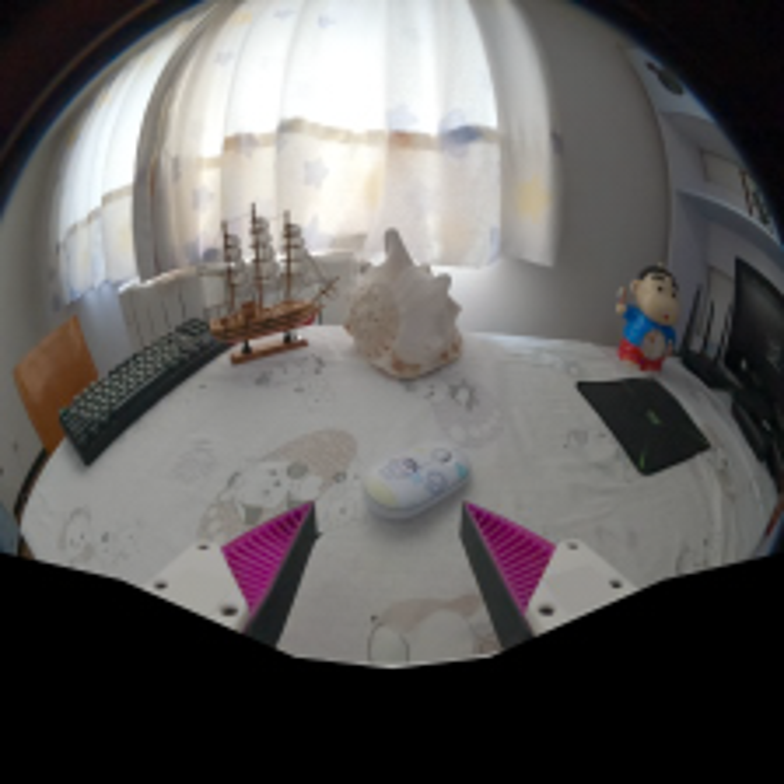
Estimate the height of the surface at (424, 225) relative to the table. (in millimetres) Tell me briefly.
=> It's 187 mm up.
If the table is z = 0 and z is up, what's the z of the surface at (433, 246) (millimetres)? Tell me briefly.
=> It's 140 mm up.
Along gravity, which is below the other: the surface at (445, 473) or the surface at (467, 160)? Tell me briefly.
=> The surface at (445, 473) is lower.
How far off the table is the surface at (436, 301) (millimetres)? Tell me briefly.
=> Its height is 102 mm.
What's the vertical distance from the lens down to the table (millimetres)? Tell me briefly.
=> The camera is at 219 mm.
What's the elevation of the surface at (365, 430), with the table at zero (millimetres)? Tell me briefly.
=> It's 0 mm up.
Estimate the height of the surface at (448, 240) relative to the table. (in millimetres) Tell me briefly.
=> It's 159 mm up.
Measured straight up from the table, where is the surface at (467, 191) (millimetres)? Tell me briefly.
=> Its height is 273 mm.
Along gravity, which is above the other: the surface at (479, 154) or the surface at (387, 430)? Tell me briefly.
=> The surface at (479, 154) is higher.
